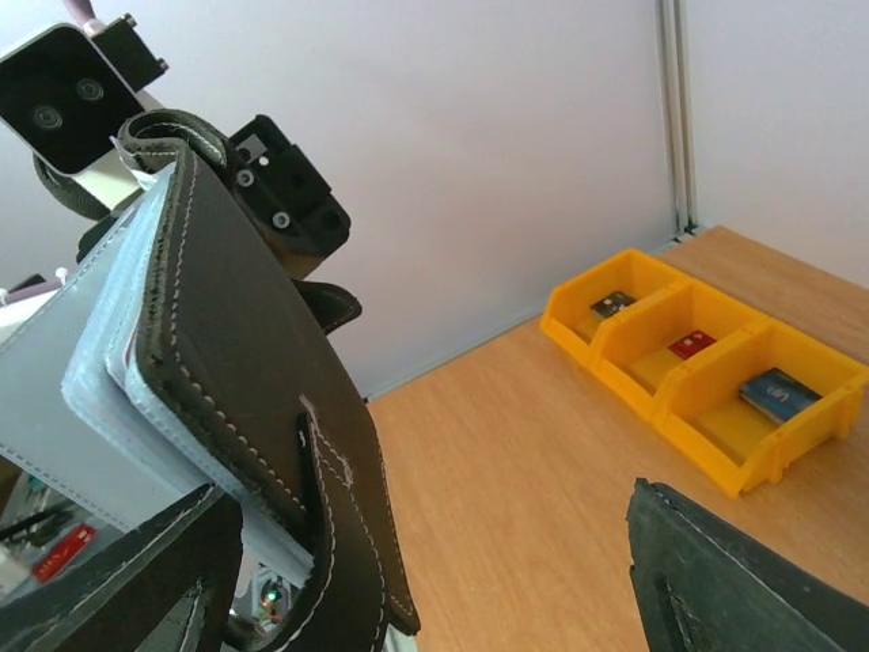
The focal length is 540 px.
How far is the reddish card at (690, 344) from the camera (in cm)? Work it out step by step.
True size ≈ 4.8 cm
Endpoints: (677, 352), (707, 335)
Apparent size = √((707 − 677)² + (352 − 335)²) = 34 px
Distance = focal length × true size / apparent size = 540 × 4.8 / 34 = 76.2 cm
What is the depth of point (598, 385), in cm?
71.9
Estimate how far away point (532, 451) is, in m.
0.67
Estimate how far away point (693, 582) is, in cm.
7.2
